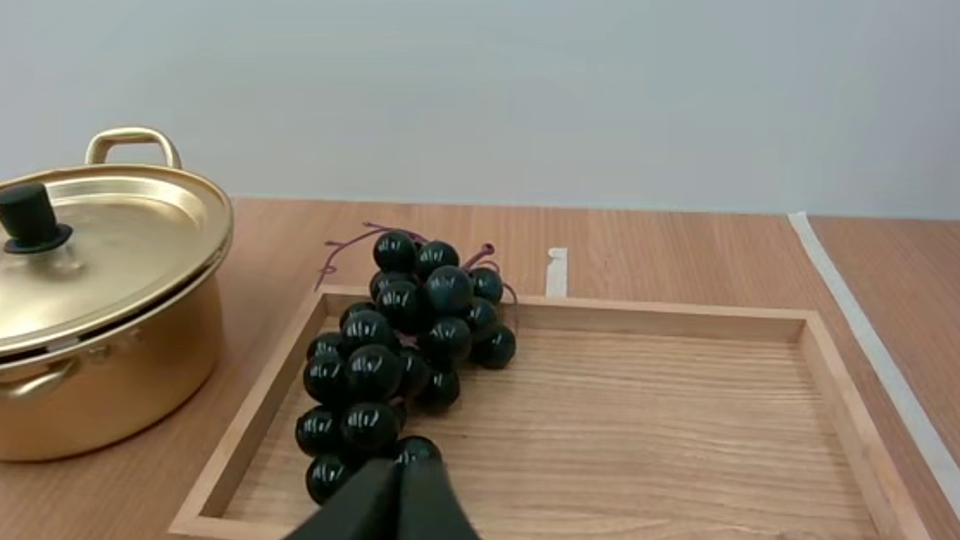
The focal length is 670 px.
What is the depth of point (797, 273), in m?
0.40
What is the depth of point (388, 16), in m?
0.42
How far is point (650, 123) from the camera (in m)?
0.44
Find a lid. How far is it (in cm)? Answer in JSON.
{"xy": [37, 259], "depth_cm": 28.4}
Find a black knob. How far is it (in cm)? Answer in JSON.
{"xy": [21, 206], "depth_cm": 28.0}
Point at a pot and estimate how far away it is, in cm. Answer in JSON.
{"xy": [74, 320], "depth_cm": 25.3}
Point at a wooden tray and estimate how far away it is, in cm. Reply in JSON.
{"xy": [669, 464], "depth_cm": 27.3}
